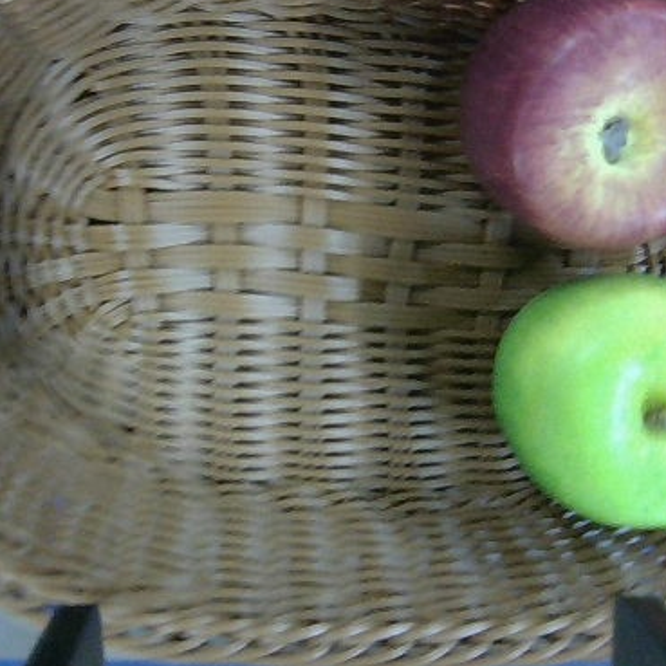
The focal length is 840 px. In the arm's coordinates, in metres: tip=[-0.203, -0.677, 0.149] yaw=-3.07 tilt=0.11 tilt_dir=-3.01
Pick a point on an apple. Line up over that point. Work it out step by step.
Apple: at (601, 105)
Going straight down, the gripper lands at: (279, 433)
Offset right in the picture ~ 0.081 m
Offset up in the picture ~ 0.106 m
Picture right, in the arm's axes = (cos(yaw), sin(yaw)) = (cos(-3.07), sin(-3.07)) = (-0.997, -0.072)
Picture up, in the arm's axes = (-sin(yaw), cos(yaw)) = (0.072, -0.997)
Move = offset right * picture right + offset up * picture up = 0.081 * (-0.997, -0.072) + 0.106 * (0.072, -0.997) = (-0.073, -0.112) m
Target = tip + move = (-0.203, -0.677) + (-0.073, -0.112) = (-0.276, -0.789) m
Distance to move = sqrt((-0.073)**2 + (-0.112)**2) = 0.134 m
Lined up before moving (within 0.02 m)? 0.134 >= 0.02, so no
